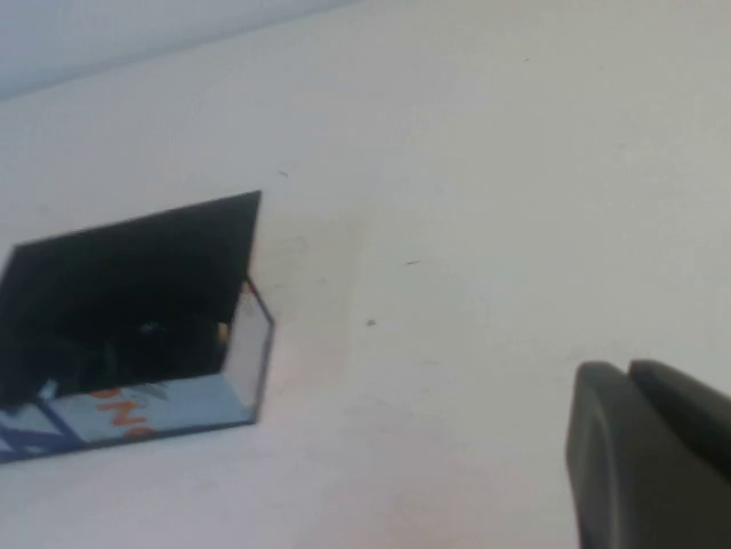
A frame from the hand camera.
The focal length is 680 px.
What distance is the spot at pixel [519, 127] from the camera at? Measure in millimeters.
449 mm.
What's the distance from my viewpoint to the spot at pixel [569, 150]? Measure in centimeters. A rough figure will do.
41 cm.
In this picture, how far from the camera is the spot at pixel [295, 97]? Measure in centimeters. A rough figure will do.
58 cm.
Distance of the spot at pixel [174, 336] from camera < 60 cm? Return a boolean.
True
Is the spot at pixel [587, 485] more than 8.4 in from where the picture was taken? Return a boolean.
False
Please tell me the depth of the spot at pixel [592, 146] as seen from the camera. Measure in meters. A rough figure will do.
0.41 m.
